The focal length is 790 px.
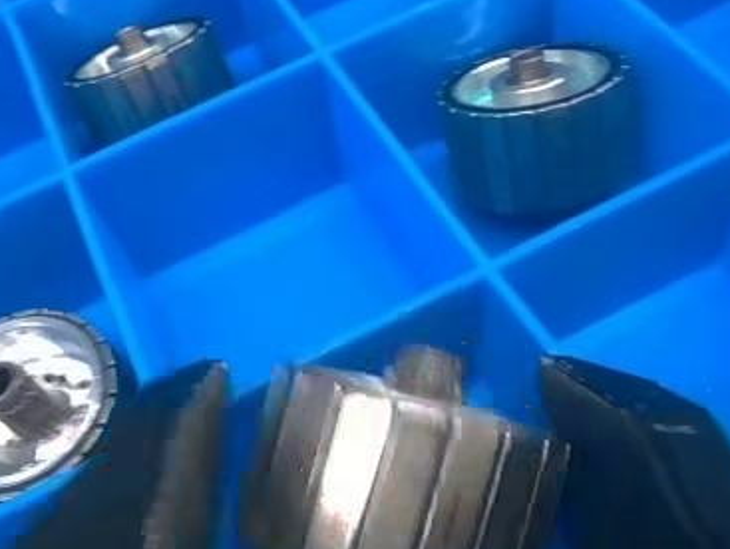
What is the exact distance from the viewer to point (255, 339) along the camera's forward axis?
0.490 ft

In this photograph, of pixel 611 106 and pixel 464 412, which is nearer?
pixel 464 412

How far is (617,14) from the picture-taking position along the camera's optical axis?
5.73 inches

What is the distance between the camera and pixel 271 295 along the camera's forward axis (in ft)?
0.507

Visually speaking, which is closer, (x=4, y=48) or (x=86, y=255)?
(x=86, y=255)

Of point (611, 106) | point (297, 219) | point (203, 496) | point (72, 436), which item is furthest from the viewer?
point (297, 219)

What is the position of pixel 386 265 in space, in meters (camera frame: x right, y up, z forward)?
(0.004, 0.001, 0.155)

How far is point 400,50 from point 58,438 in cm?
9.5

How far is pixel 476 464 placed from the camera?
8.9 cm

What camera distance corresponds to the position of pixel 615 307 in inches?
5.62

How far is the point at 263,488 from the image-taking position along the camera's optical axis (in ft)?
0.314

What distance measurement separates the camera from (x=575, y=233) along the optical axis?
0.120 m

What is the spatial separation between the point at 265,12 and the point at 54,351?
0.086 meters

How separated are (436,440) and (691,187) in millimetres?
65

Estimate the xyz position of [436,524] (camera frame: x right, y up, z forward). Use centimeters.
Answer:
(0.8, -2.9, 8.8)

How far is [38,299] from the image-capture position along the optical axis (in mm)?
148

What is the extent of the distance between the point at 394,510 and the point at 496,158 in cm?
7.7

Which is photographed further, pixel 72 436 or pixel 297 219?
pixel 297 219

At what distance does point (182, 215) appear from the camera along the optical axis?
155 millimetres

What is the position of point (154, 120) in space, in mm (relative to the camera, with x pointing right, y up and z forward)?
(-45, 33, 164)

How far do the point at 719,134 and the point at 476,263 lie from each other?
51 mm

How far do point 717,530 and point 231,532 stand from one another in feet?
0.220

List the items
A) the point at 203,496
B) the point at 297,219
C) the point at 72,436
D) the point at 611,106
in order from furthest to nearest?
the point at 297,219 → the point at 611,106 → the point at 72,436 → the point at 203,496
